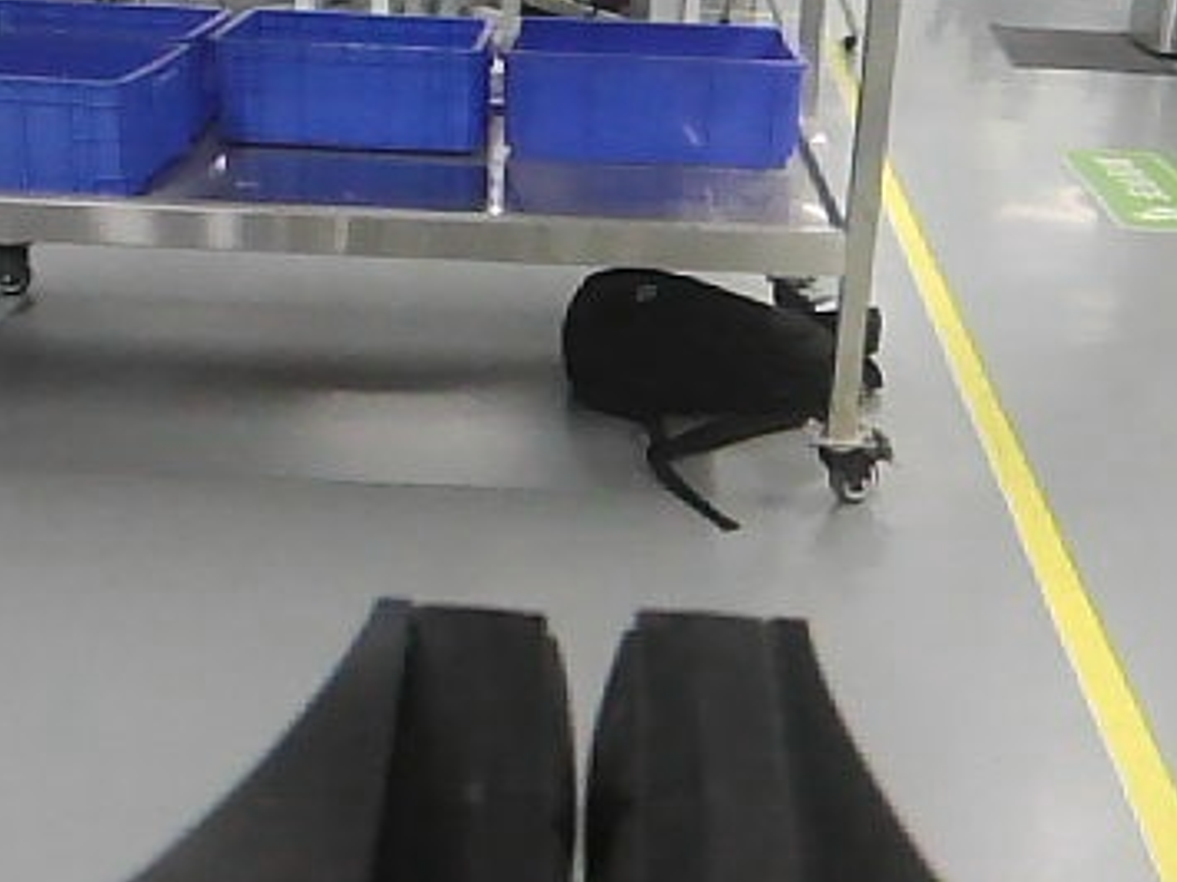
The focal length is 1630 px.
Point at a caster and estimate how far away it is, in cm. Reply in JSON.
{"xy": [14, 283], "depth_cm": 292.3}
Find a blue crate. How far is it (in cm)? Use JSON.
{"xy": [595, 87], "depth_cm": 226.4}
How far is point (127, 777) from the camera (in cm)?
167.3
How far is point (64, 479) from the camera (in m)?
2.285
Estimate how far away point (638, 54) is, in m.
2.279
